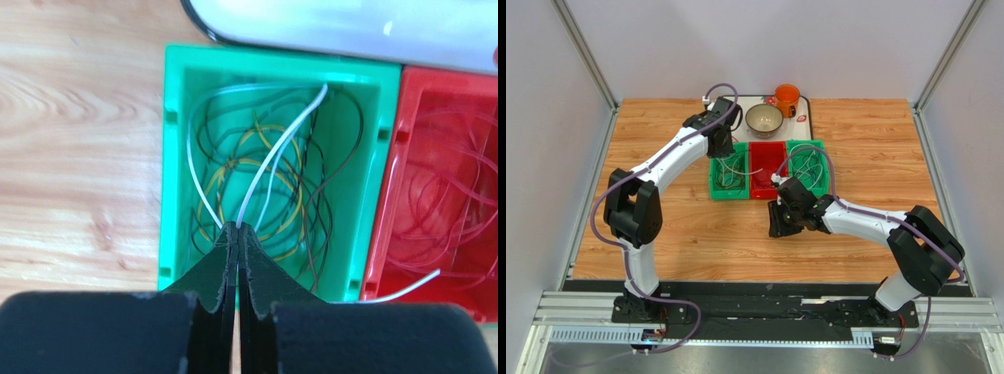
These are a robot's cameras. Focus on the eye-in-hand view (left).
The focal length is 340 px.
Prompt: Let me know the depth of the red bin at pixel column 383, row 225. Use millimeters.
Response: 190 mm.

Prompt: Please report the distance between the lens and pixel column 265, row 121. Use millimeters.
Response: About 250 mm.

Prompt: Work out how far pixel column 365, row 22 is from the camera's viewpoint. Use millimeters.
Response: 236 mm.

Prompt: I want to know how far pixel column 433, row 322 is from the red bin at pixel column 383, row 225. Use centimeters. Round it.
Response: Close to 17 cm.

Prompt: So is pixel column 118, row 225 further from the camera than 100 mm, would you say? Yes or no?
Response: Yes

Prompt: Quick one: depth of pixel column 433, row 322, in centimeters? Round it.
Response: It's 3 cm away.

